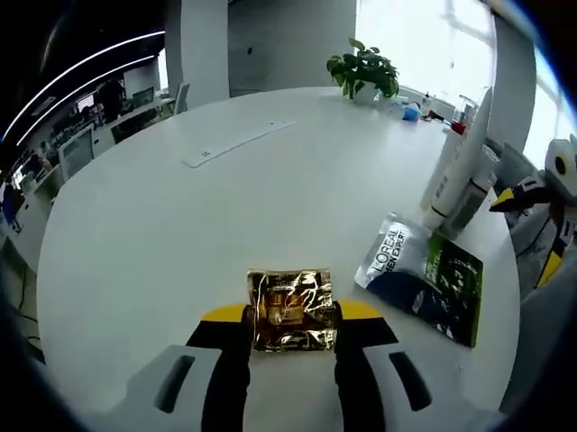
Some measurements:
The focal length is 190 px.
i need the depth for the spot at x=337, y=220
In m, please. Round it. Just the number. 0.20
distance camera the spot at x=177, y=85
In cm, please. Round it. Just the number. 189
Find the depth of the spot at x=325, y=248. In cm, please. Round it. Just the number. 18
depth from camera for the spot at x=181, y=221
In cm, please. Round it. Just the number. 20
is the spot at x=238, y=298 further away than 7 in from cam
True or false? False
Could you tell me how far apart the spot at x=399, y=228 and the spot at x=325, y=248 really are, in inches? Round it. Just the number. 4
